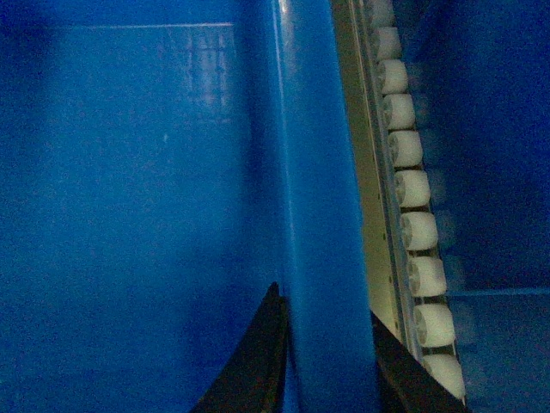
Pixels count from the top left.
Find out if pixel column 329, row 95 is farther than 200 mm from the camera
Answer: no
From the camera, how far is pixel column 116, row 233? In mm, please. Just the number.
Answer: 222
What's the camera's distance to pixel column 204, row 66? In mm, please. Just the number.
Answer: 256
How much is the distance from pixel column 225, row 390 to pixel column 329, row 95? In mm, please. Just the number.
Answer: 65
